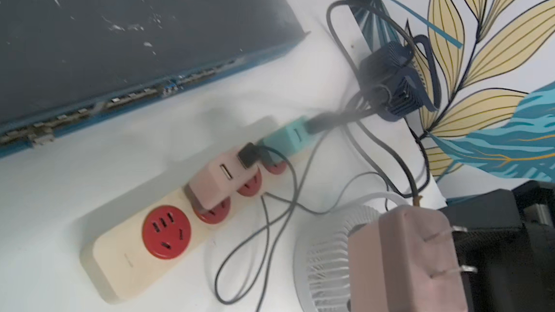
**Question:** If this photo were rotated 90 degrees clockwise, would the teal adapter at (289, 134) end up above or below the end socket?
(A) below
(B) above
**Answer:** A

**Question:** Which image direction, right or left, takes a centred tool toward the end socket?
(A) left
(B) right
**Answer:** A

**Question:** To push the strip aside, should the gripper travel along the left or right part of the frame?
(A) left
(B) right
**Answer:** A

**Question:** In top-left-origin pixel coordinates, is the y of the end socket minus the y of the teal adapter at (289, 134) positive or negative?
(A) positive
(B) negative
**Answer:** A

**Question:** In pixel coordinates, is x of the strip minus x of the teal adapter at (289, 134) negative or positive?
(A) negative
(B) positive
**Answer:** A

